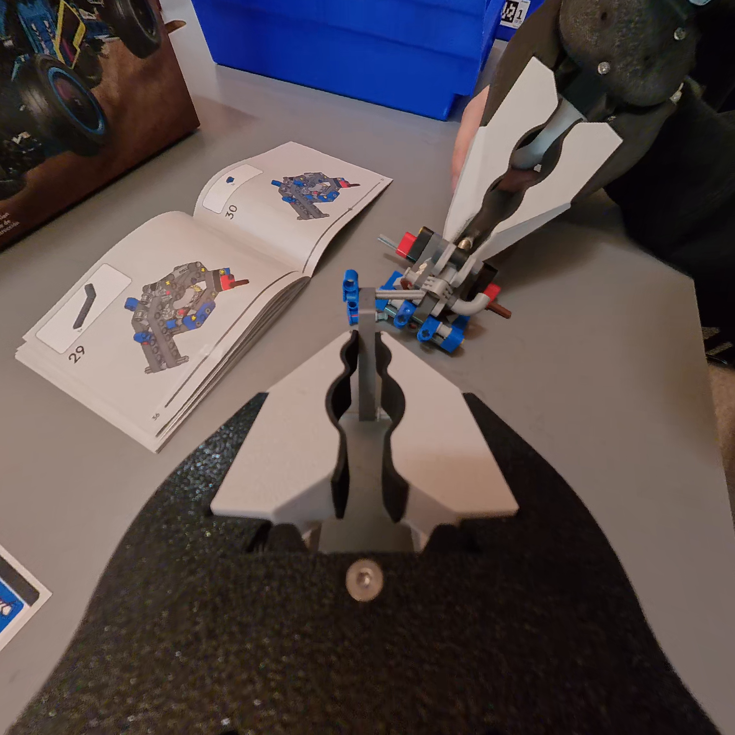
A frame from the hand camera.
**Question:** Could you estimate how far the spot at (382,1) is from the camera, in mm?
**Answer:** 247 mm

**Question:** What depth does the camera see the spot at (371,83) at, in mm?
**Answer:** 303 mm

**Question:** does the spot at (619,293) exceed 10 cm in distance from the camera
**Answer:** yes

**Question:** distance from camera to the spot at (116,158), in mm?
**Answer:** 233 mm

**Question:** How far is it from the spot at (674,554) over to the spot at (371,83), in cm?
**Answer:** 42.6 cm

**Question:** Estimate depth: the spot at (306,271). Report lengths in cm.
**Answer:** 21.2 cm

